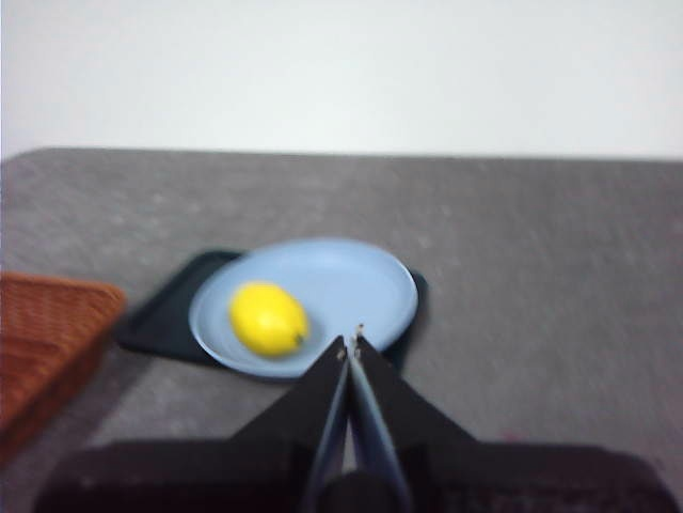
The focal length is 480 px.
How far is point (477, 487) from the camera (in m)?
0.05
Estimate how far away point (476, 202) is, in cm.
62.9
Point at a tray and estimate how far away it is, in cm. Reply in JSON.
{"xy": [161, 315], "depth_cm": 47.3}
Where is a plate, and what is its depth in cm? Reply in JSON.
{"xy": [352, 281], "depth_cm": 47.9}
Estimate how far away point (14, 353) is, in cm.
43.8
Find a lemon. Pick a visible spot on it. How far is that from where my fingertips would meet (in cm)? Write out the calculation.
Where the fingertips would meet: at (353, 370), depth: about 12.3 cm
Lemon: at (267, 317), depth: about 37.7 cm
Forward = object depth - fingertip depth = 37.7 - 12.3 = 25.4 cm
Right of the fingertips: about -6.6 cm
Down from the fingertips: about 2.0 cm
Straight-line distance = sqrt(forward^2 + right^2 + down^2) = sqrt(25.4^2 + (-6.6)^2 + 2.0^2) = 26.3 cm
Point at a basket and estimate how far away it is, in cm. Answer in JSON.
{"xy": [48, 331], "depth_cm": 44.5}
